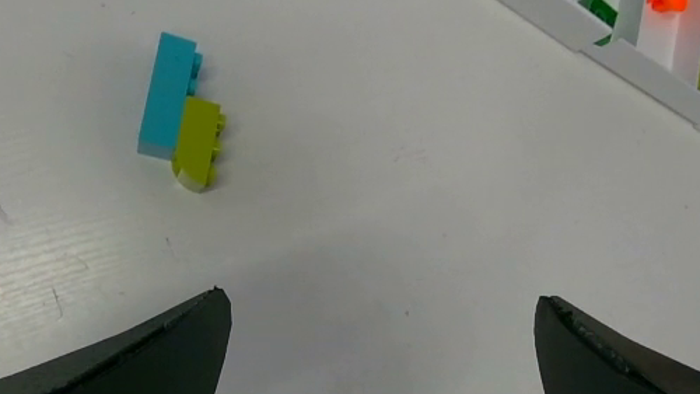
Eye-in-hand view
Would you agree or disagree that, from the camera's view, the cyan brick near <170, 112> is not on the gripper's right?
Agree

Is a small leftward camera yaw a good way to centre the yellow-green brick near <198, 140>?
Yes

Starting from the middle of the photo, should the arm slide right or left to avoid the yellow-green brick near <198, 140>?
Right

